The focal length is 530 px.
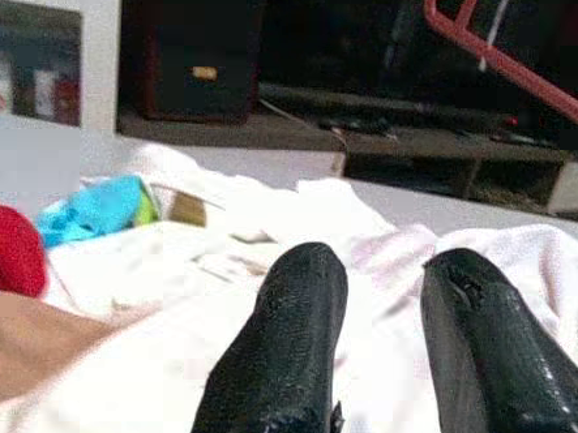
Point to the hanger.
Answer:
[549, 94]

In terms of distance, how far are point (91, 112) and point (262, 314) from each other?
110.4 cm

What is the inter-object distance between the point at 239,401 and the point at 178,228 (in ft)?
1.017

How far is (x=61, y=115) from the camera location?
3.595 feet

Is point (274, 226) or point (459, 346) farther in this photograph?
point (274, 226)

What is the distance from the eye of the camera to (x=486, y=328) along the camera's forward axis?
0.227 ft

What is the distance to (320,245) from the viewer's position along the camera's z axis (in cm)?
9.8

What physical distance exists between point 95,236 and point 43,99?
838mm

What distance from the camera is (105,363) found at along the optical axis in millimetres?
194

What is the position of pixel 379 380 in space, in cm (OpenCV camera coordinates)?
(3.5, 6.3, 19.7)

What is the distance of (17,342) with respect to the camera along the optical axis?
0.246 metres

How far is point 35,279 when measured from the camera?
296mm

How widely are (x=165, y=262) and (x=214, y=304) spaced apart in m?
0.120

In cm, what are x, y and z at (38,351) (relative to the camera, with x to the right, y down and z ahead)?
(-11.1, 6.1, 24.2)

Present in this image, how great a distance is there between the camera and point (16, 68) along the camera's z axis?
3.406 ft

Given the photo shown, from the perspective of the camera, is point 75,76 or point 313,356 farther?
point 75,76

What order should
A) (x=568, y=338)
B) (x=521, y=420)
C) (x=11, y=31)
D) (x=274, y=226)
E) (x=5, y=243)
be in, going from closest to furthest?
(x=521, y=420)
(x=568, y=338)
(x=5, y=243)
(x=274, y=226)
(x=11, y=31)

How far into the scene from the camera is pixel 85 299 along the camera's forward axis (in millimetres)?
303
